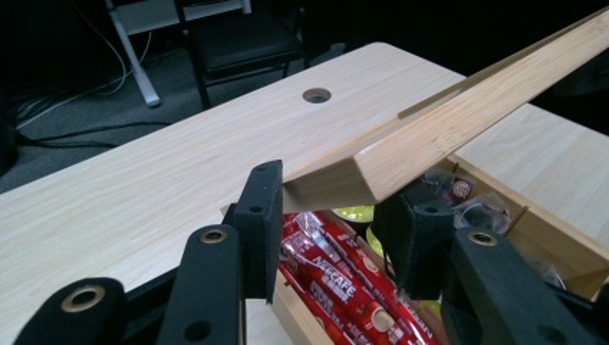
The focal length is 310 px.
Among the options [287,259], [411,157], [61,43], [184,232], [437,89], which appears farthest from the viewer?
[61,43]

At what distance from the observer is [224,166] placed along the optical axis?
430mm

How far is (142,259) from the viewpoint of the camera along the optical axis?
1.091ft

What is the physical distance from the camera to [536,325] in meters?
0.05

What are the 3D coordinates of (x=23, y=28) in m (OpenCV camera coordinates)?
(-1.247, -0.642, 1.378)

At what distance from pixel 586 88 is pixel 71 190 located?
53.4 centimetres

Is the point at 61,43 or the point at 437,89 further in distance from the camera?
the point at 61,43

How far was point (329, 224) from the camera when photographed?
10.47 inches

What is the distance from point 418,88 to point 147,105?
1.58 meters

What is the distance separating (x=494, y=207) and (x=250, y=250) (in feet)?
0.89

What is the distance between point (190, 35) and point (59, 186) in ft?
2.72

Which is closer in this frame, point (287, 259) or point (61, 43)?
point (287, 259)

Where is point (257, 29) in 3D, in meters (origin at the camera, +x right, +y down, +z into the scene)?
(-0.194, -0.594, 1.290)

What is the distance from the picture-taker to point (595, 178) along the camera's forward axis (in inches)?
15.37

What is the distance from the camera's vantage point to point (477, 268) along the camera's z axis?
0.197 feet

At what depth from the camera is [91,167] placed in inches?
17.14

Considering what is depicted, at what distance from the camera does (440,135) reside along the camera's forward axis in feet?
0.26

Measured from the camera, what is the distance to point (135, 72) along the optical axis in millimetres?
1855

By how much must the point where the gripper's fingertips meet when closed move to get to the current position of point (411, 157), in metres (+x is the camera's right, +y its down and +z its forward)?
(0.017, -0.011, -0.035)

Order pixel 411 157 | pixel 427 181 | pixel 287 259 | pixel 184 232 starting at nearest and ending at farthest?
pixel 411 157 → pixel 287 259 → pixel 427 181 → pixel 184 232

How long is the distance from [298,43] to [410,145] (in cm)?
122.1

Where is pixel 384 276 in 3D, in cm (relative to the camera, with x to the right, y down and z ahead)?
(6.1, 8.0, 24.0)

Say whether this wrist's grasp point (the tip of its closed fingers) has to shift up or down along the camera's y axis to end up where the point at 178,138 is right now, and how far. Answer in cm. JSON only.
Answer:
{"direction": "up", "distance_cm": 5.9}

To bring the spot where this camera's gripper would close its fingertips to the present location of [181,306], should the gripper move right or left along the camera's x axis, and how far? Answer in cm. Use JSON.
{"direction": "left", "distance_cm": 3.0}

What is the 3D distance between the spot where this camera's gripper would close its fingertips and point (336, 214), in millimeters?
160

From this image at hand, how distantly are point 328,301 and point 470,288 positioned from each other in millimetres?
183

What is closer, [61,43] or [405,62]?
[405,62]
